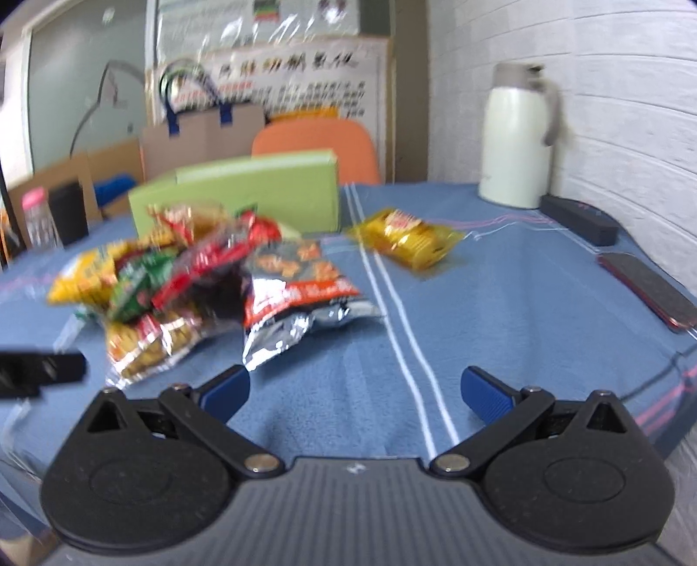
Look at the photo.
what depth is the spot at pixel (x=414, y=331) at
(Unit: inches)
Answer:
8.9
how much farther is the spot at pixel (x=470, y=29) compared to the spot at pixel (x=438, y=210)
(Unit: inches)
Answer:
6.6
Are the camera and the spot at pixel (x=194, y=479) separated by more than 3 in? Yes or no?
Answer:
No.
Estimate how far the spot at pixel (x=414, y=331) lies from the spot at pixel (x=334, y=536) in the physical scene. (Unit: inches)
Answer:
7.6
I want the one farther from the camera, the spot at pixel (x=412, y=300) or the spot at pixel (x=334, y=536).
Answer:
spot at pixel (x=412, y=300)
